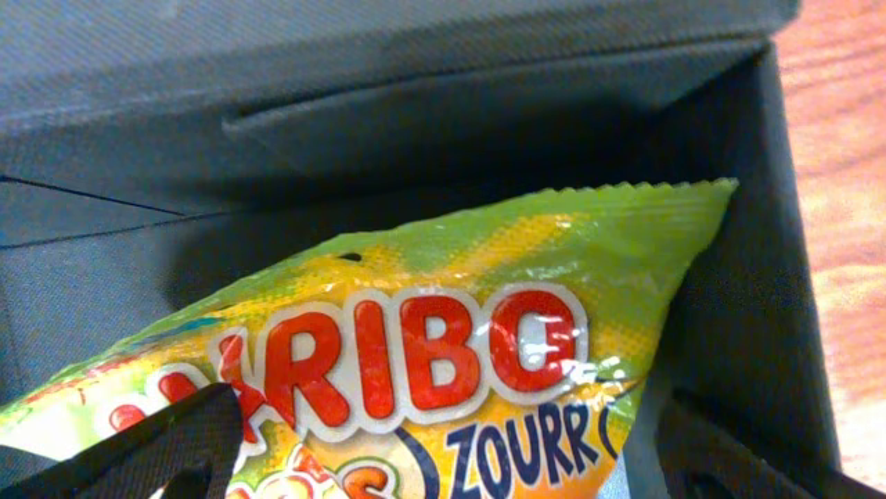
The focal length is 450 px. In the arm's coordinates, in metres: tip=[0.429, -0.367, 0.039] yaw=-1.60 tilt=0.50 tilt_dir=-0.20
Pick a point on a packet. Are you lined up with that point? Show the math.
Packet: at (432, 352)
Spot straight below the gripper: (442, 409)
Error right in the image ≈ -0.003 m
Error up in the image ≈ 0.014 m
Image right, in the arm's axes = (cos(yaw), sin(yaw)) = (cos(-1.60), sin(-1.60)) = (-0.029, -1.000)
Image up, in the arm's axes = (-sin(yaw), cos(yaw)) = (1.000, -0.029)
Move = error right * image right + error up * image up = -0.003 * (-0.029, -1.000) + 0.014 * (1.000, -0.029) = (0.014, 0.003) m
Goal = tip + move = (0.429, -0.367) + (0.014, 0.003) = (0.443, -0.364) m
Length of the move = sqrt(0.014^2 + 0.003^2) = 0.014 m
Lined up (within 0.02 m)? 0.014 < 0.02, so yes
